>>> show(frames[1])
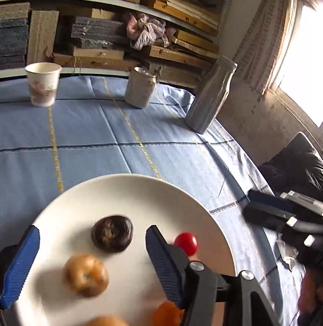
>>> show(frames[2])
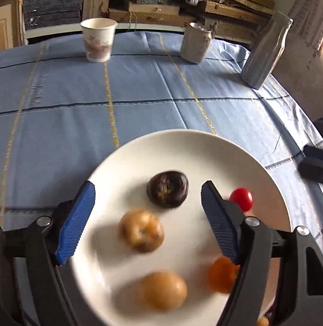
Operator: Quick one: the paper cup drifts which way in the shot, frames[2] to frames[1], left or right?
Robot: Left
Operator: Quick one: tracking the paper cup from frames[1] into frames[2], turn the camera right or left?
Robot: Right
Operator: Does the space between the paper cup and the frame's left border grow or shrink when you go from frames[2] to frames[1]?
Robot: Shrink
